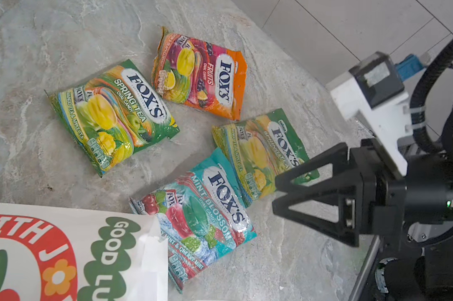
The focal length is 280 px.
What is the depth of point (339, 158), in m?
0.292
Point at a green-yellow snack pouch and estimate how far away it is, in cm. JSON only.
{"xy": [115, 116], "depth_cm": 39.1}
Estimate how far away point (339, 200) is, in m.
0.252
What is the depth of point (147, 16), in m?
0.516
